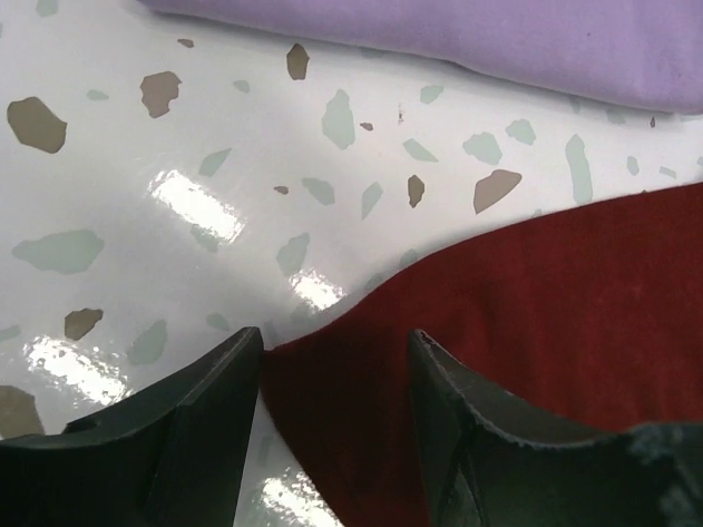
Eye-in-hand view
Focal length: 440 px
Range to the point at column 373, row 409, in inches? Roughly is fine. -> 6 in.
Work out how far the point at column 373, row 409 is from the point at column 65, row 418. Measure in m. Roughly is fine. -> 0.10 m.
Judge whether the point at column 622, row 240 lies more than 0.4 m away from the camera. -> No.
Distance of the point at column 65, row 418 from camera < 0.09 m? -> No.
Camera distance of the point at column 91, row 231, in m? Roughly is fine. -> 0.14 m.
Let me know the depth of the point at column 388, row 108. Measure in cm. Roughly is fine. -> 17 cm.
